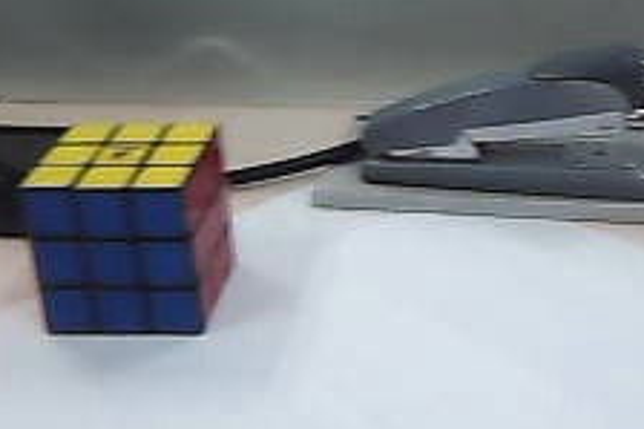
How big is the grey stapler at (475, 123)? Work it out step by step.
Actual span: about 10.8 cm
Endpoints: (366, 123), (628, 123)
Span in pixels = 628 - 366 = 262 px
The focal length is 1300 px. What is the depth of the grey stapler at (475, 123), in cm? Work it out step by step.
Distance from the camera = focal length * actual span / span in pixels = 1300 * 10.8 / 262 = 53.6 cm
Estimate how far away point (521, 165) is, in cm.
53.8
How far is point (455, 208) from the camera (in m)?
0.54
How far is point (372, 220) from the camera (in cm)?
53.2
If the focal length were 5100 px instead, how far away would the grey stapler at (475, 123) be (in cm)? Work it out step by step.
Distance from the camera = focal length * actual span / span in pixels = 5100 * 10.8 / 262 = 210.2 cm
